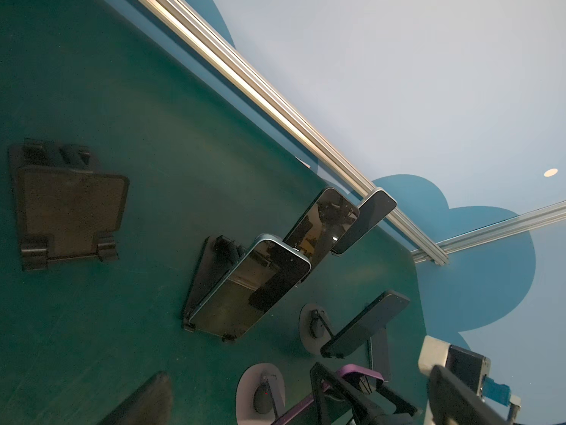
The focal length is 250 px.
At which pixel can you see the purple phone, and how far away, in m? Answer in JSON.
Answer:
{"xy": [359, 373], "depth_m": 0.252}

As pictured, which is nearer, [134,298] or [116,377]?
[116,377]

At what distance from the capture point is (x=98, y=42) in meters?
0.377

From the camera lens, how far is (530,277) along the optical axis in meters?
0.633

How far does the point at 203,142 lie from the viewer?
43.3cm

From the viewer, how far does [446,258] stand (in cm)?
80.0

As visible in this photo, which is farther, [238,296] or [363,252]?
[363,252]

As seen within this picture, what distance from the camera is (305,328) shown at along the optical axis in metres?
0.428

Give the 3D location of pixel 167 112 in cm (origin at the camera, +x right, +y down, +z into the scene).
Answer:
(-17.3, -13.8, 40.8)

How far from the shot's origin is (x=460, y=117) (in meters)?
0.498

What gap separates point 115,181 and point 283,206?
0.315 meters

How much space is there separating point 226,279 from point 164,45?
0.390 meters

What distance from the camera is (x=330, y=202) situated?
337 millimetres

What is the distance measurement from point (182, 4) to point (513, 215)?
89.8 centimetres

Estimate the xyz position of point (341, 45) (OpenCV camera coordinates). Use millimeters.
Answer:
(97, -249, 428)

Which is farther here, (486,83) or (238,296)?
(486,83)

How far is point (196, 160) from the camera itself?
410 millimetres

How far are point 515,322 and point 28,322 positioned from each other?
93.4 cm
